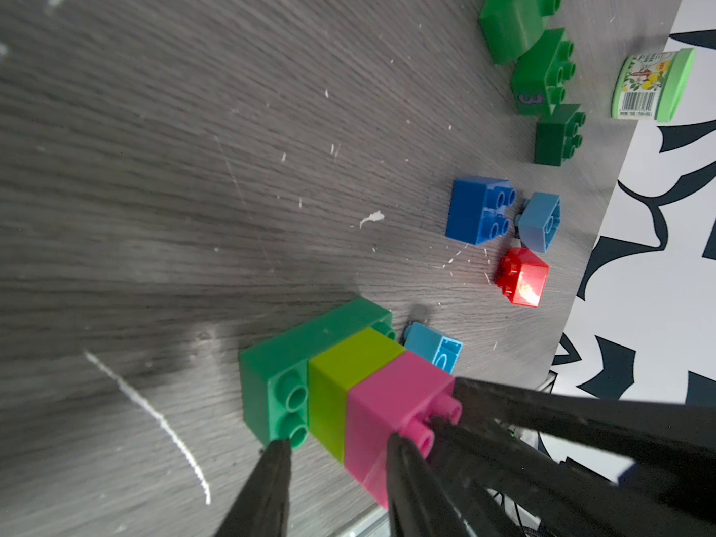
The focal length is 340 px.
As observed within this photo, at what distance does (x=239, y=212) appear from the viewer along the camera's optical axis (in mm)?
101

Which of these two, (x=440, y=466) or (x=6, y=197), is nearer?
(x=6, y=197)

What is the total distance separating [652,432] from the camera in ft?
0.314

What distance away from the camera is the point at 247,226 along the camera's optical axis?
0.344 feet

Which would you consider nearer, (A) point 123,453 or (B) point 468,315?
(A) point 123,453

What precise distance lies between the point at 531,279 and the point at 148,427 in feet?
0.842

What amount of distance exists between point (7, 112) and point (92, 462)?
0.084 m

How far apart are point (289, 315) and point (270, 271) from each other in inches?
0.82

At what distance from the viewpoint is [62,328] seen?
0.247 ft

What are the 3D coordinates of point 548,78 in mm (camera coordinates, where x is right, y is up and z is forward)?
(108, 102, 202)

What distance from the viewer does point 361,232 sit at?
0.146 meters

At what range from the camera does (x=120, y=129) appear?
74 millimetres

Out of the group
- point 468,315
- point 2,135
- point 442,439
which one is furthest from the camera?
point 468,315

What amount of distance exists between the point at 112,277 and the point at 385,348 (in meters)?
0.086

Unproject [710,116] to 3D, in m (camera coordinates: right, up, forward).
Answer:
(0.560, 0.228, 0.582)

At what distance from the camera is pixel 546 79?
7.90 inches

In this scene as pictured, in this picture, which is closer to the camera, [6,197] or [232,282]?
[6,197]

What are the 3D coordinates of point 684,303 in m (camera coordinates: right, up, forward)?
(0.524, -0.053, 0.589)

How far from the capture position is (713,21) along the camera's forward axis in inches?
22.93

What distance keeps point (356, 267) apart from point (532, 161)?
0.198 meters

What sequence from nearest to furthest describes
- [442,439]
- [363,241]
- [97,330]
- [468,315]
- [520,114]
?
[97,330]
[442,439]
[363,241]
[520,114]
[468,315]

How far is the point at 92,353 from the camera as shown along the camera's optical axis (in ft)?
0.268

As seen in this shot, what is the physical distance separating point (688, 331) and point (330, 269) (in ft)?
2.318
